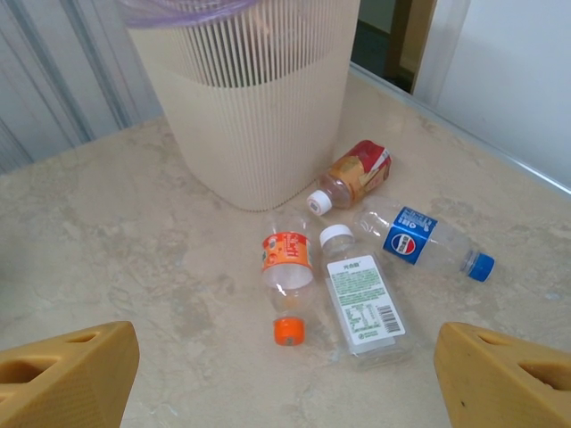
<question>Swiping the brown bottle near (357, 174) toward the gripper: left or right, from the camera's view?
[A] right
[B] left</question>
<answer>B</answer>
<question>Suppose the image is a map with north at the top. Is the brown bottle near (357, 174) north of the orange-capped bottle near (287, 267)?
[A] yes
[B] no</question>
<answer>A</answer>
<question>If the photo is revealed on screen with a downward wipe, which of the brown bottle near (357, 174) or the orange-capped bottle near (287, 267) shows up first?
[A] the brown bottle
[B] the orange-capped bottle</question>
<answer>A</answer>
